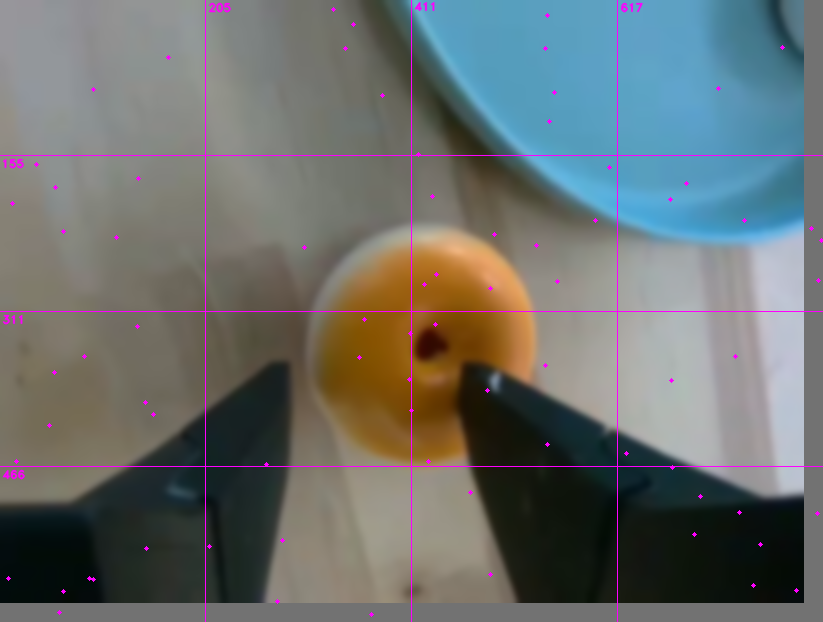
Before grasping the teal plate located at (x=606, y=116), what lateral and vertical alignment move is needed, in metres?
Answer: 0.055 metres to the right / 0.051 metres up
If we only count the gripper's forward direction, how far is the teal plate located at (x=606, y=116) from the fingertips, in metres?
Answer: 0.042 metres
